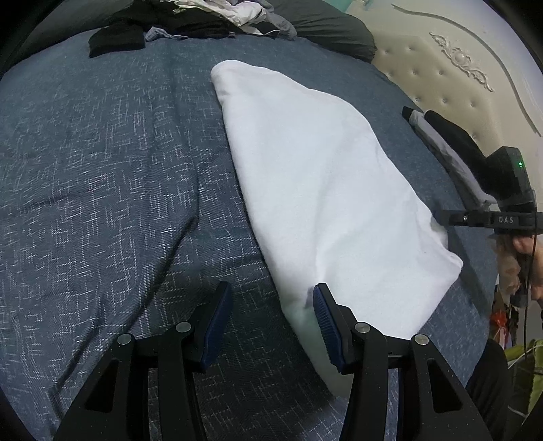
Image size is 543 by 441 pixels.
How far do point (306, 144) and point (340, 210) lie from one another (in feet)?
0.19

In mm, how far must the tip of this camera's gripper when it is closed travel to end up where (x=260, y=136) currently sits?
102

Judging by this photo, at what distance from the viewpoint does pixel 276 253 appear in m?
0.11

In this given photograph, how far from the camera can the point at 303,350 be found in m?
0.10

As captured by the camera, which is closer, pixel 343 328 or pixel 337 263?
pixel 343 328

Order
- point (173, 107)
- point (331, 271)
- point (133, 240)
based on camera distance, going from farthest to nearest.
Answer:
point (173, 107) > point (331, 271) > point (133, 240)

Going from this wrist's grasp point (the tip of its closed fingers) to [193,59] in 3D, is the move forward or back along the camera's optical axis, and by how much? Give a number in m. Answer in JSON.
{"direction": "forward", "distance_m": 0.084}

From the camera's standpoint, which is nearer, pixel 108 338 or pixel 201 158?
pixel 108 338

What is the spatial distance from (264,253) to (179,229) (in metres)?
0.05

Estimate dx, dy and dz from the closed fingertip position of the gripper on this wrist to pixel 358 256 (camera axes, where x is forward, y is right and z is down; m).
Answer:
(0.001, 0.060, -0.017)

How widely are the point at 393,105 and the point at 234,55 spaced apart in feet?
1.51

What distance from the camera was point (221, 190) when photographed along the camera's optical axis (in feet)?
0.41

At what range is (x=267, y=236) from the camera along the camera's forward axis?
11.3 cm

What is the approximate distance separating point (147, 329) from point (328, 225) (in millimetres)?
119

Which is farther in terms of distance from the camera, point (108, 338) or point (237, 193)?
point (237, 193)

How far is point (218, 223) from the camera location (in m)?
0.12

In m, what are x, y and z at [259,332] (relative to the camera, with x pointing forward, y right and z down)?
(0.098, -0.006, 0.053)

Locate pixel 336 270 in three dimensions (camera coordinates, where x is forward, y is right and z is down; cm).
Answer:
(12.0, 4.0, 2.4)

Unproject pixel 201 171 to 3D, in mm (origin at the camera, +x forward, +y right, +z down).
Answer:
(125, -44, -37)

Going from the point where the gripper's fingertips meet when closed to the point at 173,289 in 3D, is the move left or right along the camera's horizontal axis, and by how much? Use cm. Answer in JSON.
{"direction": "left", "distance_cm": 4.7}

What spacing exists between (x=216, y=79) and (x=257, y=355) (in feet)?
0.74

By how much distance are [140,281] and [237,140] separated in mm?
106

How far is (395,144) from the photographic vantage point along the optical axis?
11.86 inches

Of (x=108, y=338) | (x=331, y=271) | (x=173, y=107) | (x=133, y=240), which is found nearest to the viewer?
(x=108, y=338)

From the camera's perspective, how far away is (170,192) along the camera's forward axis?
0.11 metres

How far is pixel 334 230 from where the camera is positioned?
0.13 metres

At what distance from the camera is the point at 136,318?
79mm
